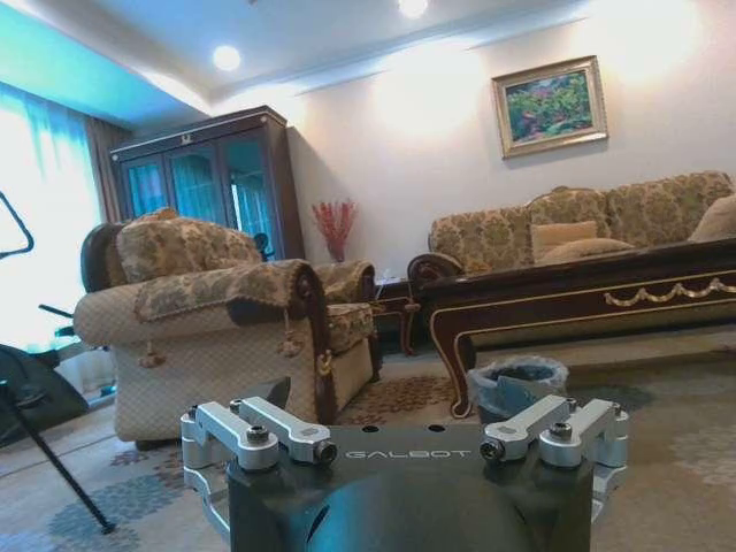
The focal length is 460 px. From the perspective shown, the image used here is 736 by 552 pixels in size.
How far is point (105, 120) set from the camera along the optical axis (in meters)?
4.131

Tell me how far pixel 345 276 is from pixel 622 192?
218.9cm

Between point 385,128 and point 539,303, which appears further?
point 385,128

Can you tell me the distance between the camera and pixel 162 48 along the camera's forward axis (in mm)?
3459

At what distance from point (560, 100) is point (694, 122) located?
3.169 feet

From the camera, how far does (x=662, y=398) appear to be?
157.5cm

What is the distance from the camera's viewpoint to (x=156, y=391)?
180.3 cm

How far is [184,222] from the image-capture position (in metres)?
2.079

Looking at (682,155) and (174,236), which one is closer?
(174,236)

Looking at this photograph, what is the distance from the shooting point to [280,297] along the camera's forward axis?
1.511 metres

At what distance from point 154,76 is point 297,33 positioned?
45.82 inches

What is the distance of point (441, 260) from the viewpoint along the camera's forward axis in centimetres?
290.6

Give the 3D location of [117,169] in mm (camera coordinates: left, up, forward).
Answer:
(2314, 1038, 4116)

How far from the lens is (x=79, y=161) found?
3.975m

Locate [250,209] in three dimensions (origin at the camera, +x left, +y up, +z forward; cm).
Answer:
(102.6, 62.0, 383.7)

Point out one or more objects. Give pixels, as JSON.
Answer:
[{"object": "bin", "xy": [516, 385]}]

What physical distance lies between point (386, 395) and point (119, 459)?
1161 millimetres

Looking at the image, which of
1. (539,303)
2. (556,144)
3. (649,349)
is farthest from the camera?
(556,144)
